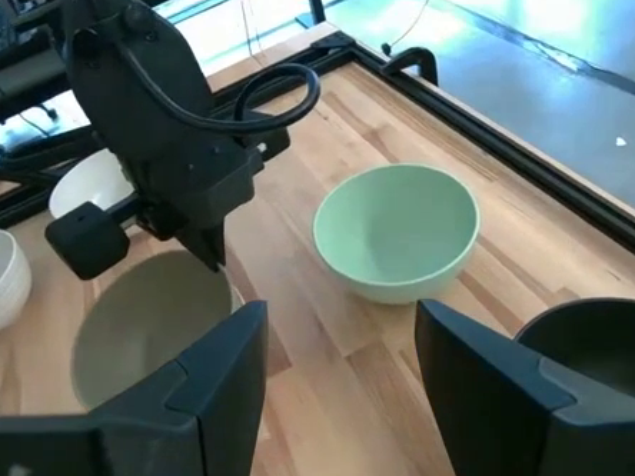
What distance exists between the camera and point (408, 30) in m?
2.680

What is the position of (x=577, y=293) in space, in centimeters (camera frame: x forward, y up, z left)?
(42.2, -5.0, -23.2)

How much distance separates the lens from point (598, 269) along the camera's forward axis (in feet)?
1.419

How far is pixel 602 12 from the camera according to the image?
2.339 m

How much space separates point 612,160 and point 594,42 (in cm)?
85.5

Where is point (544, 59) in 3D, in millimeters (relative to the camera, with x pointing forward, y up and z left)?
(2191, 832, -1053)

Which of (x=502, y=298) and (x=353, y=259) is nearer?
(x=502, y=298)

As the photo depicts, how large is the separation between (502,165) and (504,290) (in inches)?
7.01

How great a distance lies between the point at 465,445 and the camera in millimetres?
82

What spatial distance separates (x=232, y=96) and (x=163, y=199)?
1.748 ft

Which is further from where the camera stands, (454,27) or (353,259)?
(454,27)

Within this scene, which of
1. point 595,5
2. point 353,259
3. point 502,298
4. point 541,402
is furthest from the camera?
point 595,5

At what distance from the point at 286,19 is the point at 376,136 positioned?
2.898m

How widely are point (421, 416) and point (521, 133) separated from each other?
1.760m

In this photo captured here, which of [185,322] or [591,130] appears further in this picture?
[591,130]

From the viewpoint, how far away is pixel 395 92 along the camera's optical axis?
2.307ft

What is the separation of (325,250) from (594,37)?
2.383 m

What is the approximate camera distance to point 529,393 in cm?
6.4

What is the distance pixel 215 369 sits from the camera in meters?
0.071

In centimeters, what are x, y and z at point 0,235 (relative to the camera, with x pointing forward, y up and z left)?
(56.0, 0.3, 39.2)

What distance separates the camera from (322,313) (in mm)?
469

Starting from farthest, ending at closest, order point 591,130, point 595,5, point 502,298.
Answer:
point 595,5
point 591,130
point 502,298

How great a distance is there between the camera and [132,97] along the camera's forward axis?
230 millimetres
